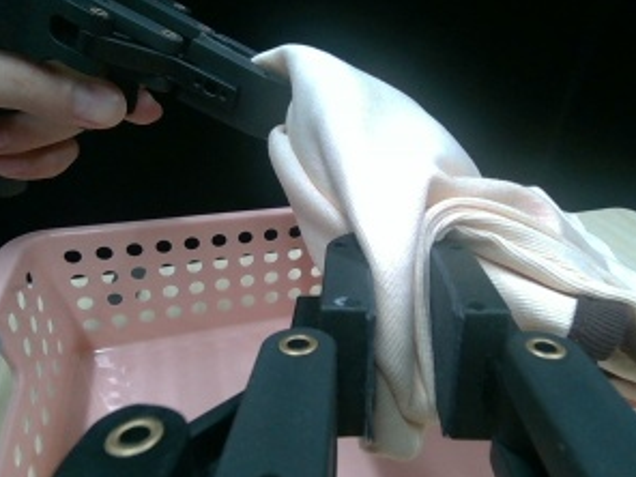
Input: How far does the camera sit from the basket near (x=108, y=301)?
Output: ~276 mm
Input: For this image, determine the depth of the spot at (x=529, y=263).
Output: ~96 mm
Input: is the garment near (x=377, y=172) closer than 50 mm to the camera
Output: no
Input: Along the viewing direction, how far away is the spot at (x=566, y=104)?
Output: ~1152 mm
Input: Tell which is farther away: the spot at (x=368, y=402) or the spot at (x=153, y=359).
Output: the spot at (x=153, y=359)
Input: Is the spot at (x=546, y=69) nearer the camera than the spot at (x=598, y=192) is?
Output: yes
Input: Has the spot at (x=321, y=355) got more than 36 mm of space between it and the camera?
Output: yes
